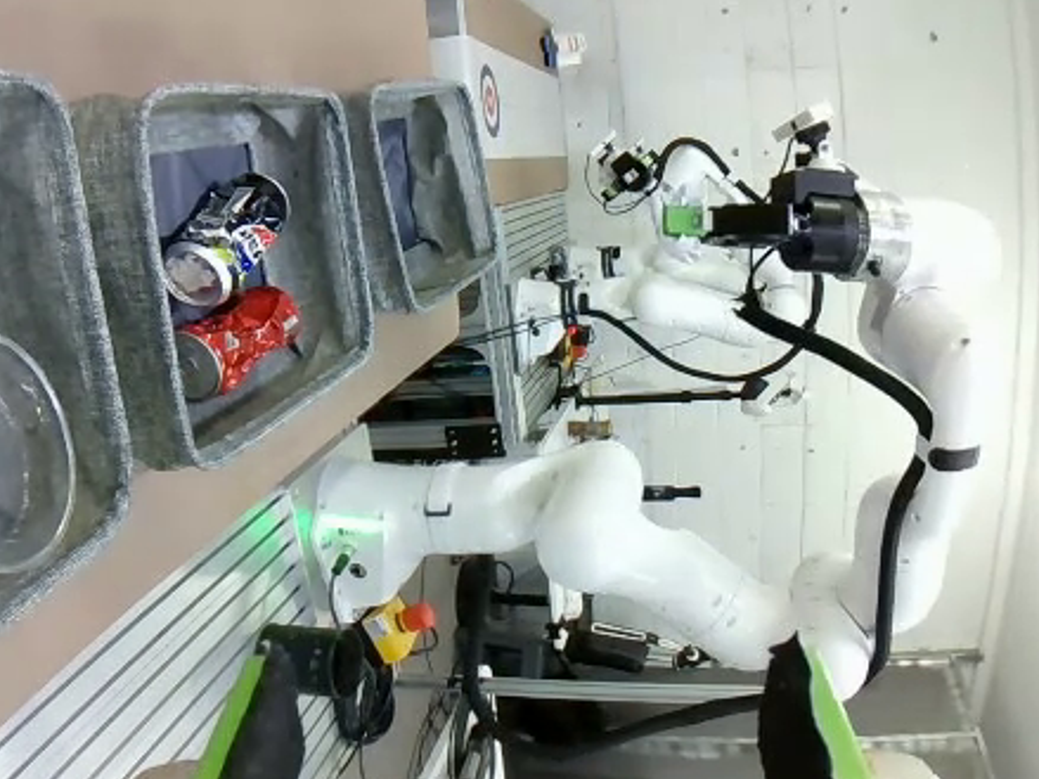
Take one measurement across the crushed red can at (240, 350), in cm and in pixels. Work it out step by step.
Physical size ≈ 4.6 cm
Edge pixels: (219, 313), (252, 371)
Size in pixels = sqrt((252 - 219)^2 + (371 - 313)^2) = 67 px
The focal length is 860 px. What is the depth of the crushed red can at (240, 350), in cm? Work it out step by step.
Depth = focal length * physical size / size in pixels = 860 * 4.6 / 67 = 59.0 cm
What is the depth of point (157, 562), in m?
0.546
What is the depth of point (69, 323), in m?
0.374
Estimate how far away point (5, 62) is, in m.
0.394
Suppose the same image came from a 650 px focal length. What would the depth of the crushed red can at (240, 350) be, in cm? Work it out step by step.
Depth = focal length * physical size / size in pixels = 650 * 4.6 / 67 = 44.6 cm
